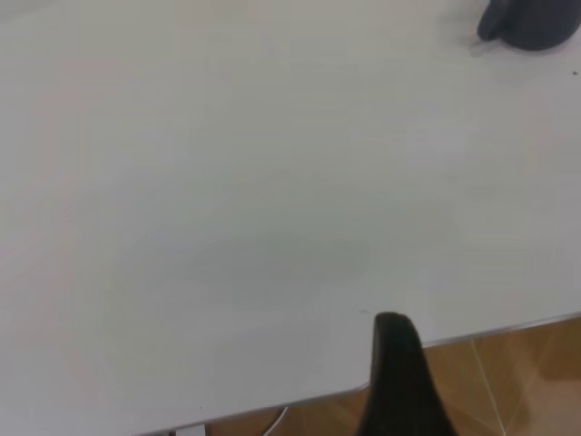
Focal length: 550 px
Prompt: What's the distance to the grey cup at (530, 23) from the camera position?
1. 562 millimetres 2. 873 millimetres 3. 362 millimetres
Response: 1. 562 millimetres

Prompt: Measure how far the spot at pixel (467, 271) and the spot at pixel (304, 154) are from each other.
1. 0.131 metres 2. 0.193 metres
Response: 2. 0.193 metres

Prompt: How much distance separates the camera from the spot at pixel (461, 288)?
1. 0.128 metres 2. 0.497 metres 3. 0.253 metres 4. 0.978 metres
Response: 2. 0.497 metres

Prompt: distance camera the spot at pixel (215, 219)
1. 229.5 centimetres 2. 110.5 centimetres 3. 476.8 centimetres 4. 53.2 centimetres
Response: 4. 53.2 centimetres

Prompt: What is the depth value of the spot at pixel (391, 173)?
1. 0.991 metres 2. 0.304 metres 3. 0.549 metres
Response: 3. 0.549 metres

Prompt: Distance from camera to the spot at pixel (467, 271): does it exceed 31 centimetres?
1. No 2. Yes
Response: 2. Yes

